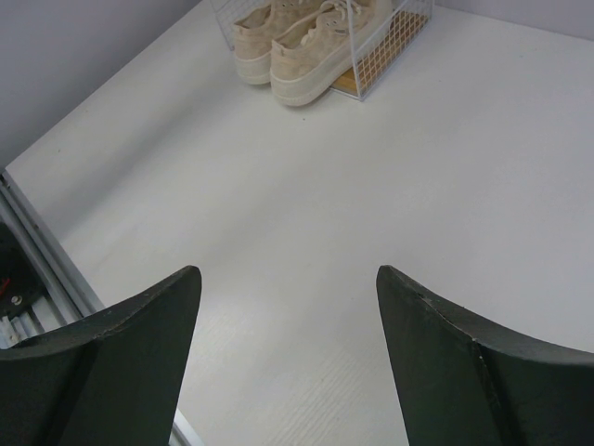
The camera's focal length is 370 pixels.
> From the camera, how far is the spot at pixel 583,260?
36.5 cm
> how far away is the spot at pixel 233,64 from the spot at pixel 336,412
60.2 cm
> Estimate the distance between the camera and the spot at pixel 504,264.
38.4 cm
